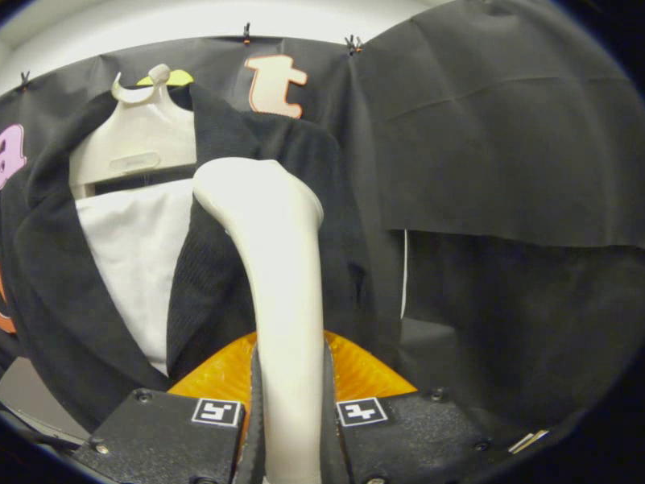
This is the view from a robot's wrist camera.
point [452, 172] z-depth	516 mm
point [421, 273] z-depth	766 mm
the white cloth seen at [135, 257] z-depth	151 mm
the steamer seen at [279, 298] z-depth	114 mm
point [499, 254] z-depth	518 mm
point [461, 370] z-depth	645 mm
